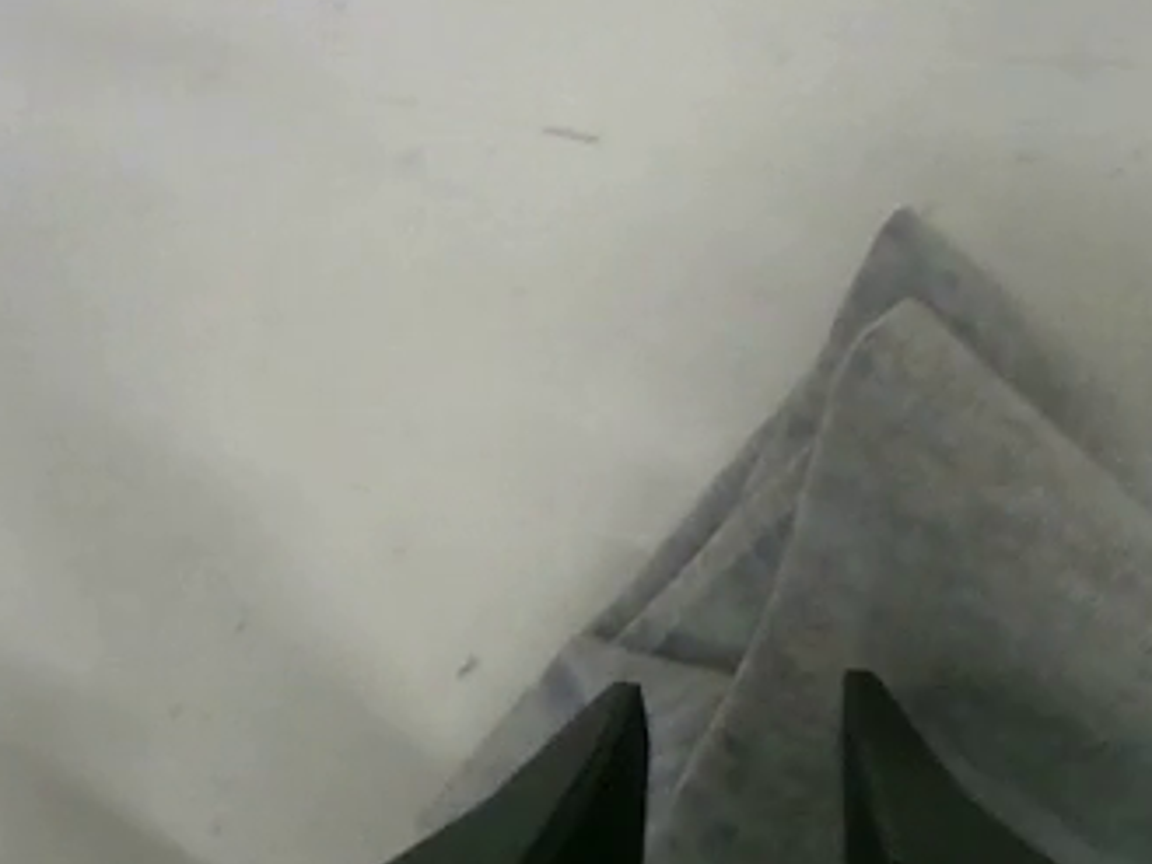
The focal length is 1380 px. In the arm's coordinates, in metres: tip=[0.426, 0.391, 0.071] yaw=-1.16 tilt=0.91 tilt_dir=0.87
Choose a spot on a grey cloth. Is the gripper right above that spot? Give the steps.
Grey cloth: at (940, 526)
Where the gripper would land: (870, 661)
Error right in the picture: about 0.010 m
Error up in the picture: about 0.018 m
Picture right, in the arm's axes = (cos(yaw), sin(yaw)) = (cos(-1.16), sin(-1.16)) = (0.399, -0.917)
Picture up, in the arm's axes = (-sin(yaw), cos(yaw)) = (0.917, 0.399)
Move = error right * picture right + error up * picture up = 0.010 * (0.399, -0.917) + 0.018 * (0.917, 0.399) = (0.020, -0.002) m
New position = tip + move = (0.426, 0.391) + (0.020, -0.002) = (0.446, 0.389) m
Distance to move = sqrt(0.020^2 + (-0.002)^2) = 0.02010 m
Lined up (within 0.02 m)? 0.02010 >= 0.02, so no
